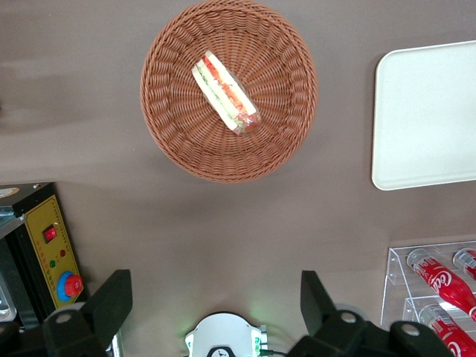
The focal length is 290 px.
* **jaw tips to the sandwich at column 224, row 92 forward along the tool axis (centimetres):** 29.7
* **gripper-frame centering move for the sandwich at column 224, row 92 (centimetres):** 0.9 left / 14.0 up
